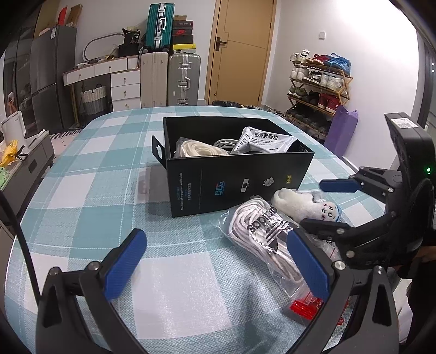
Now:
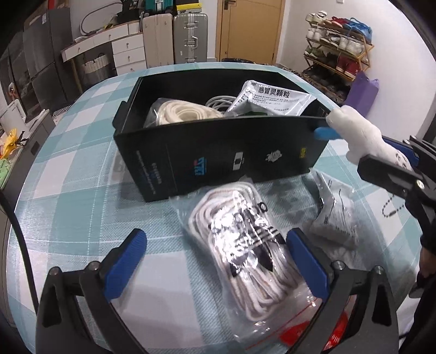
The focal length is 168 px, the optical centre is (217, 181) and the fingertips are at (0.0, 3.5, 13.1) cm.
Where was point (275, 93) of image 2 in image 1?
[267, 137]
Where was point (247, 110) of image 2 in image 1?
[247, 150]
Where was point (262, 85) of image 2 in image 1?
[257, 131]
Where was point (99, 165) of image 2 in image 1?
[123, 187]
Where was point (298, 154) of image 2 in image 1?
[285, 180]
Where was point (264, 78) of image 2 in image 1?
[257, 124]
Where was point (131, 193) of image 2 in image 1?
[157, 210]
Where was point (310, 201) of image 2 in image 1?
[298, 213]
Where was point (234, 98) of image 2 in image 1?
[236, 141]
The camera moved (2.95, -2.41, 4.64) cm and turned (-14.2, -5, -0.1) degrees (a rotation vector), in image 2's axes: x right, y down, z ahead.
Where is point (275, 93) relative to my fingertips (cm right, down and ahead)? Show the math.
In image 1: (267, 137)
Lens distortion: too large to triangulate
Estimated depth ≈ 14.6 cm
Right of the camera ≈ 5.9 cm
Down from the camera ≈ -8.9 cm
Offset = (right, down, depth) - fingertips = (5.9, -8.9, 14.6) - (0.0, 3.5, 13.1) = (5.9, -12.4, 1.5) cm
Between the fingers? no
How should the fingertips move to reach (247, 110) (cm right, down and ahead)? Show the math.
In image 1: (247, 150)
Lens distortion: small
Without the rotation = (247, 150) rotated by (14.2, 5, 0.1) degrees = (266, 103)
Disparity in x = 266 - 247 = 19 px
Pixels from centre = 266 - 217 = 49 px
Depth = (focal length · move right - pixels from centre · move ahead) / disparity = (168 · 2.95 - 49 · 4.64) / 19 = (495.6 - 227.36) / 19 = 268.24 / 19 = 14.1 cm
Right of the camera ≈ 2.7 cm
Down from the camera ≈ -6.4 cm
Offset = (right, down, depth) - fingertips = (2.7, -6.4, 14.1) - (0.0, 3.5, 13.1) = (2.7, -9.9, 1.0) cm
Between the fingers? no
